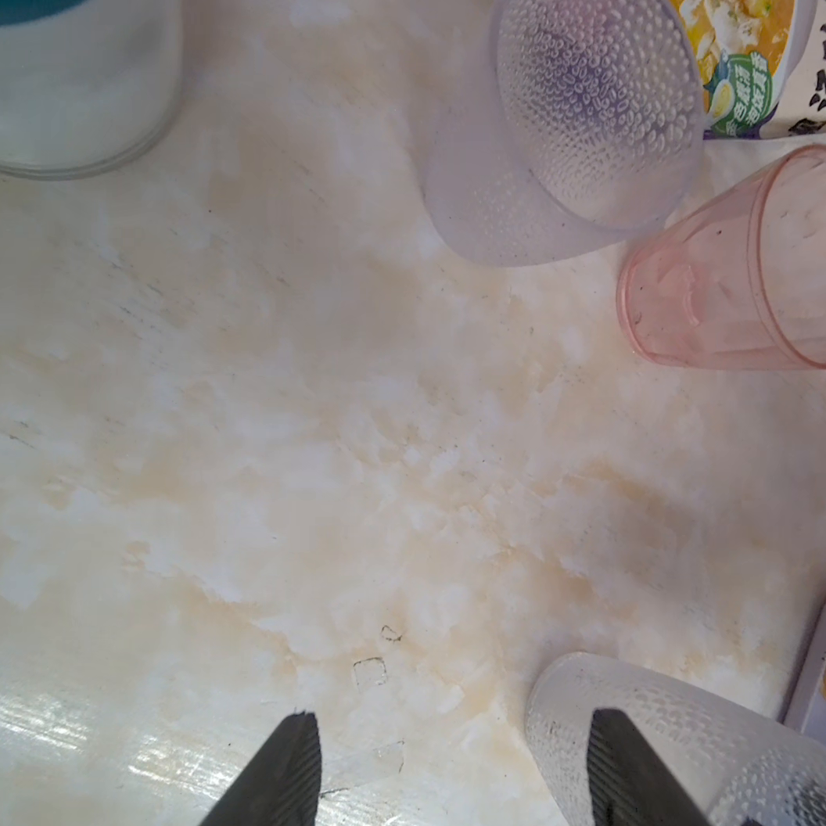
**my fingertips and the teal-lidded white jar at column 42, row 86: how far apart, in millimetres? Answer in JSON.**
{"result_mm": 158}

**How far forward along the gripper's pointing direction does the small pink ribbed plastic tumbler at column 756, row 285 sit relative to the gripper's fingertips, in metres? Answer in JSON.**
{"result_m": 0.115}

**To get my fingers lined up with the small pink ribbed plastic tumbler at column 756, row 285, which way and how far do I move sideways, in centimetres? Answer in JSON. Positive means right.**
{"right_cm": 10.3}

